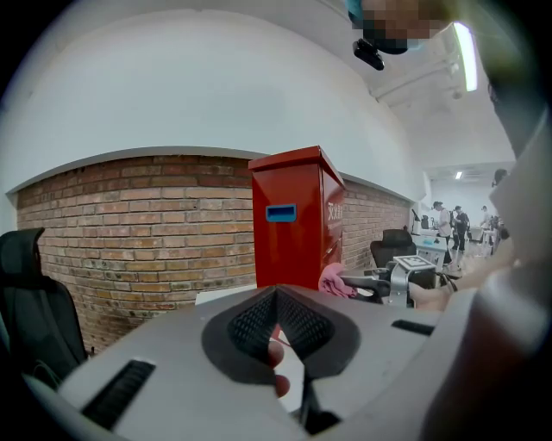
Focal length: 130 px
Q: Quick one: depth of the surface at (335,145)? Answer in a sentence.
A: From the viewpoint of this photo, the surface at (335,145) is 0.749 meters away.
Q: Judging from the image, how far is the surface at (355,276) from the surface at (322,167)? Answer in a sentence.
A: The distance from the surface at (355,276) to the surface at (322,167) is 0.224 meters.
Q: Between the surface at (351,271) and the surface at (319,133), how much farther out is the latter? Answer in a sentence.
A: The camera's distance to the surface at (319,133) is greater than its distance to the surface at (351,271) by 0.454 meters.
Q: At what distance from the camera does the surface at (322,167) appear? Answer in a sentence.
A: From where the picture was taken, the surface at (322,167) is about 0.247 meters away.
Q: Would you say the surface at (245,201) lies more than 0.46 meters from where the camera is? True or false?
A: True
